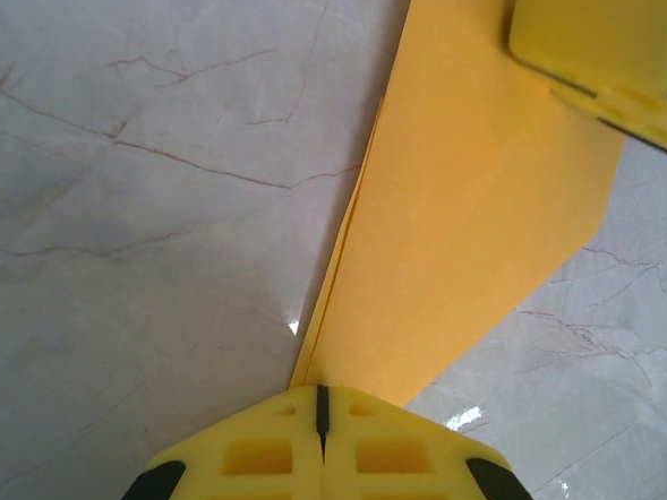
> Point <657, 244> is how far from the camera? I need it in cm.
The camera is 17.1 centimeters from point <657, 244>.
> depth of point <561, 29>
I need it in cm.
Depth: 8.5 centimeters.
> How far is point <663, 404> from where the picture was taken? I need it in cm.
Depth: 20.5 centimeters.
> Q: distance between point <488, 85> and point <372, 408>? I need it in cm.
Looks like 7.6 centimeters.
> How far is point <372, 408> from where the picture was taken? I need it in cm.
About 7.9 centimeters.
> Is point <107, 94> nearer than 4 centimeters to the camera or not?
no
